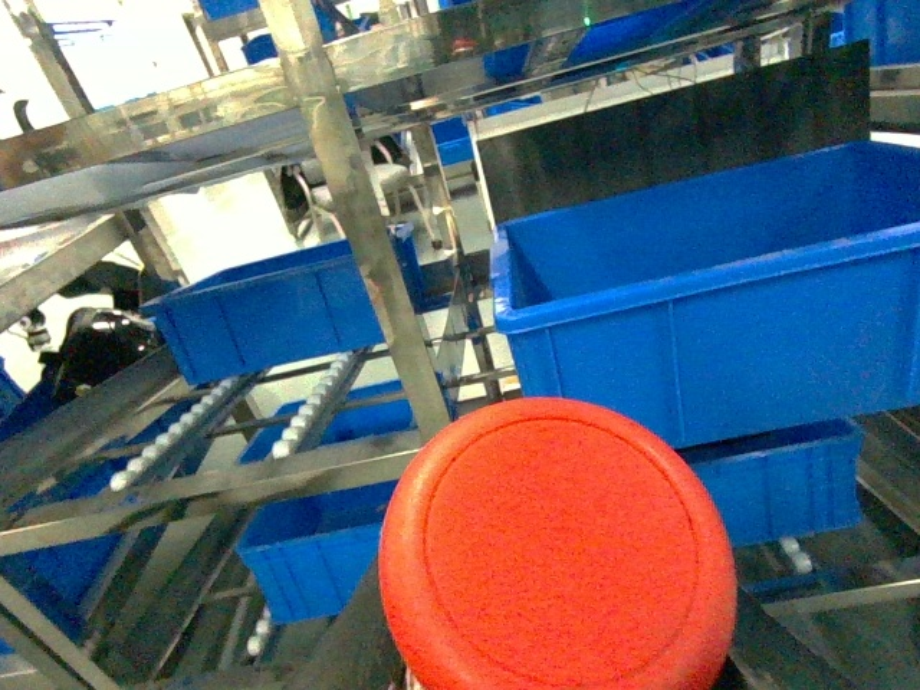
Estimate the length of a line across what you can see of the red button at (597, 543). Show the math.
Actual size ≈ 3.9 cm
Edge pixels: (380, 543), (729, 543)
Apparent size = 729 - 380 = 349 px
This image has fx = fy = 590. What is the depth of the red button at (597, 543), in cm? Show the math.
Depth = focal length * actual size / apparent size = 590 * 3.9 / 349 = 6.6 cm
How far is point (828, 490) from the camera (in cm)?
85.1
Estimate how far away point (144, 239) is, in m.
1.219
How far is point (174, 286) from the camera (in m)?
1.274
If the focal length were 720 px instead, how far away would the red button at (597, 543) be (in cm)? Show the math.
Depth = focal length * actual size / apparent size = 720 * 3.9 / 349 = 8.0 cm
